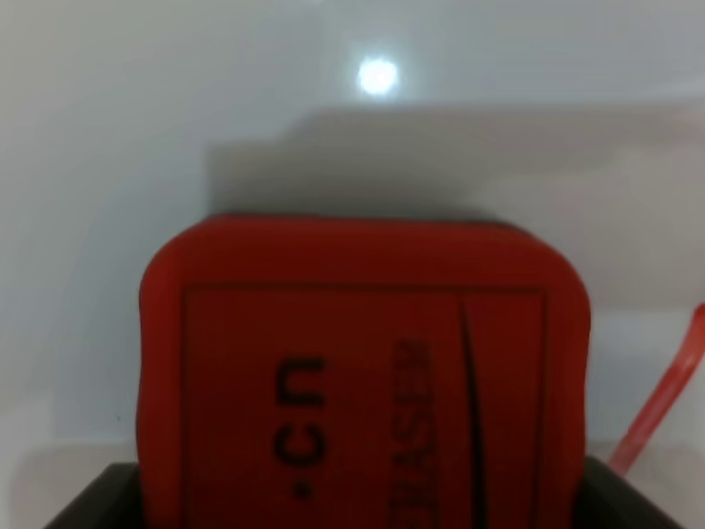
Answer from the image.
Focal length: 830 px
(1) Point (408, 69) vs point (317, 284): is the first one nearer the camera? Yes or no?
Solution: No
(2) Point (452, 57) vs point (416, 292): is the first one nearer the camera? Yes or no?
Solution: No
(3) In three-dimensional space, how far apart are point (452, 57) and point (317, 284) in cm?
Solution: ~4.4 cm
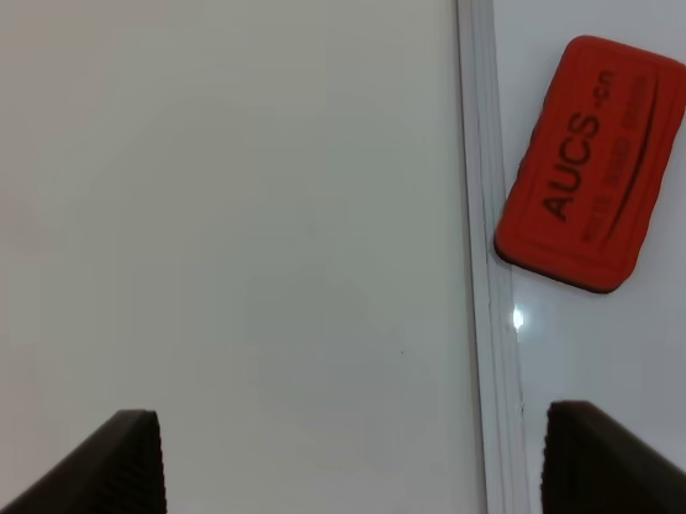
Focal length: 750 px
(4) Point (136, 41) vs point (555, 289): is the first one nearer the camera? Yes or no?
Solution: No
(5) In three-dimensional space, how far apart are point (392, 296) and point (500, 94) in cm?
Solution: ~11.3 cm
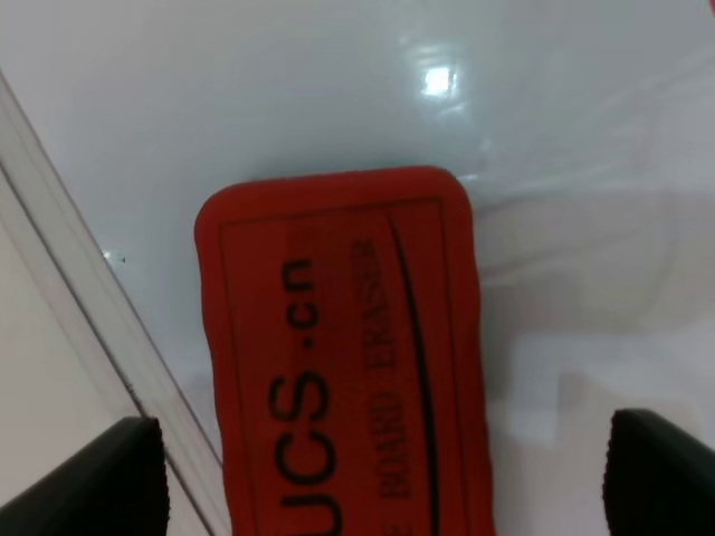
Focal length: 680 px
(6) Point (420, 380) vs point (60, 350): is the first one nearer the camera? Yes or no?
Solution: Yes
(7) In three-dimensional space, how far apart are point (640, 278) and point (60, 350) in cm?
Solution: ~13.8 cm
